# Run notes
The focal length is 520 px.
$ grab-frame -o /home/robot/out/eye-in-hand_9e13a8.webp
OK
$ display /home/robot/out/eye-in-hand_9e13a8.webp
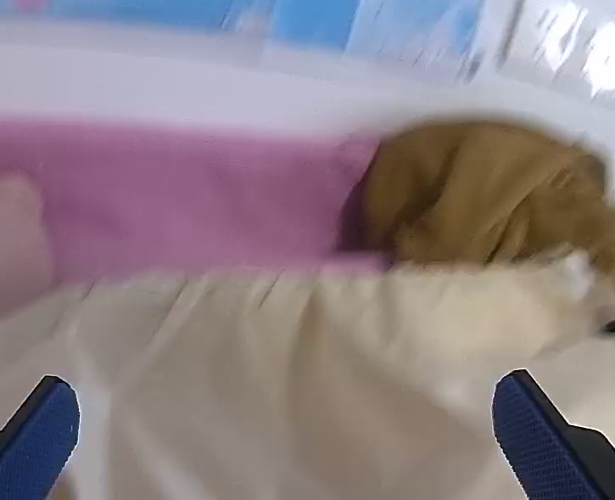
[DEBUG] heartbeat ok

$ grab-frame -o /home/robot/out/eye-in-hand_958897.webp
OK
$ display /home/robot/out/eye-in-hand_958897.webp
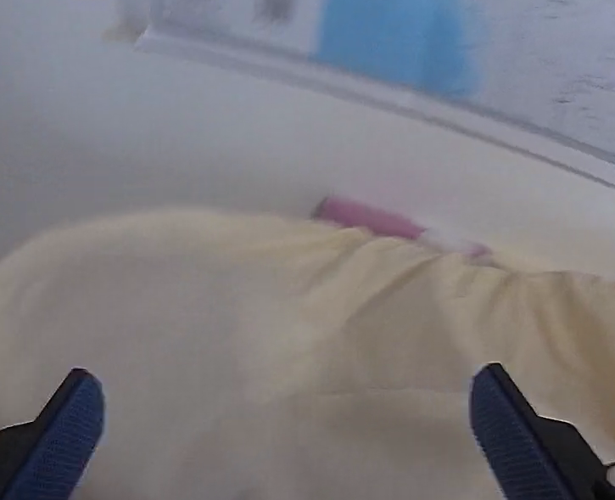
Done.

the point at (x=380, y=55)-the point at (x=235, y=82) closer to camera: The point at (x=380, y=55)
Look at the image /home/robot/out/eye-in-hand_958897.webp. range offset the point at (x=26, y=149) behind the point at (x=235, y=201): 9.4 cm
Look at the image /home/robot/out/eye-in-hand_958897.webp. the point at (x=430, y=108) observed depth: 34.1 cm
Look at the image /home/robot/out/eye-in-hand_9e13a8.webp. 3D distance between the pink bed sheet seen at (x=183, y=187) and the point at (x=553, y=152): 37.5 cm
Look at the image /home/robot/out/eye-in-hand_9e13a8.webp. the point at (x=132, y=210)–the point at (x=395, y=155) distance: 25.1 cm
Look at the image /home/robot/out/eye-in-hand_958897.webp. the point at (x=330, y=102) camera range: 37.0 cm
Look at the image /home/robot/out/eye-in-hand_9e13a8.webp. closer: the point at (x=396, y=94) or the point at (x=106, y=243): The point at (x=106, y=243)
